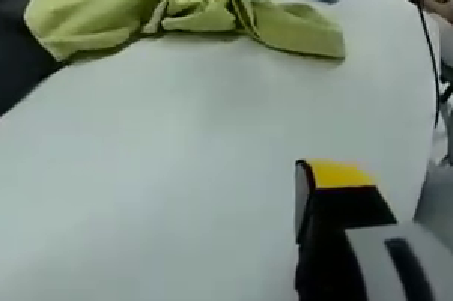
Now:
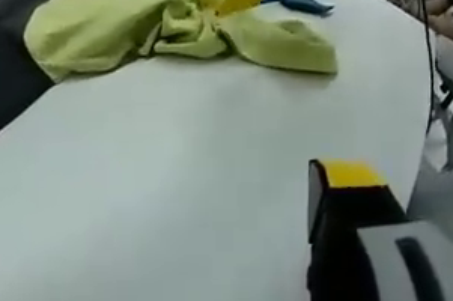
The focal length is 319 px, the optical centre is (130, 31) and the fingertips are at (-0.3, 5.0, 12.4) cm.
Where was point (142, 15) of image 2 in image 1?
out of view
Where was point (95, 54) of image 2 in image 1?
[98, 30]
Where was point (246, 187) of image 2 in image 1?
[254, 173]
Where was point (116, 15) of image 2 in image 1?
out of view
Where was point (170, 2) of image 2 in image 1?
out of view
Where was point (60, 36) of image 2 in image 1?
[62, 14]
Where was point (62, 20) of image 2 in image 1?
out of view
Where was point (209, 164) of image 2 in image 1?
[218, 148]
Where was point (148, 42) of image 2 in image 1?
[153, 19]
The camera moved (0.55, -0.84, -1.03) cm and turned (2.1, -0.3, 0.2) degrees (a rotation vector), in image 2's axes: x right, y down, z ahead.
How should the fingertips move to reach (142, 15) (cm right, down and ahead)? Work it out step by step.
Match in image 1: out of view, so can't triangulate
Estimated depth ≈ 35.3 cm
Right of the camera = (x − centre x) × depth / focal length = (142 − 130) × 35.3 / 319 = 1.3 cm
Down from the camera = (y − centre y) × depth / focal length = (15 − 31) × 35.3 / 319 = -1.8 cm
Offset = (right, down, depth) − fingertips = (1.3, -1.8, 35.3) − (-0.3, 5.0, 12.4) = (1.6, -6.8, 22.9) cm
Between the fingers? no
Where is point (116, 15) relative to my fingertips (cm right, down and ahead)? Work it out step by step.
Match in image 1: out of view, so can't triangulate
Estimated depth ≈ 37.3 cm
Right of the camera = (x − centre x) × depth / focal length = (116 − 130) × 37.3 / 319 = -1.6 cm
Down from the camera = (y − centre y) × depth / focal length = (15 − 31) × 37.3 / 319 = -1.9 cm
Offset = (right, down, depth) − fingertips = (-1.6, -1.9, 37.3) − (-0.3, 5.0, 12.4) = (-1.3, -6.9, 24.9) cm
Between the fingers? no
